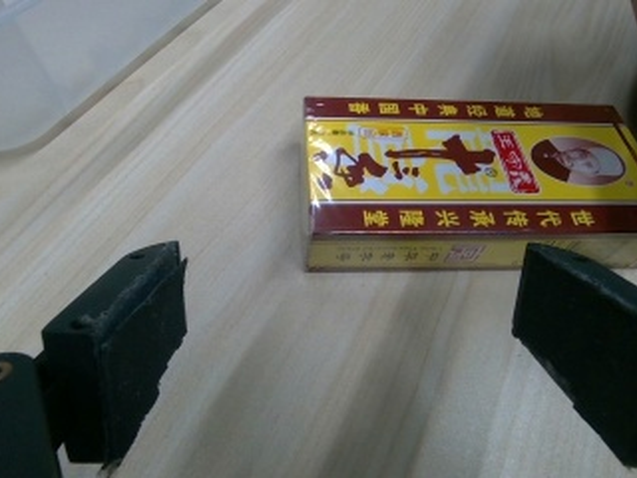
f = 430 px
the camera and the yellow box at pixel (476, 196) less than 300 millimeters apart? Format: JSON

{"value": true}

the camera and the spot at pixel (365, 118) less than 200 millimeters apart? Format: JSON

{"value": true}

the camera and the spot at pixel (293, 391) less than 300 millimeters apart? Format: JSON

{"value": true}

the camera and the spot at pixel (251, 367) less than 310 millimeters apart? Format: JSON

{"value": true}

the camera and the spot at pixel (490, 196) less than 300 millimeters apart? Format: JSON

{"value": true}

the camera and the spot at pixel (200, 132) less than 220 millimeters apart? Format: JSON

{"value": true}

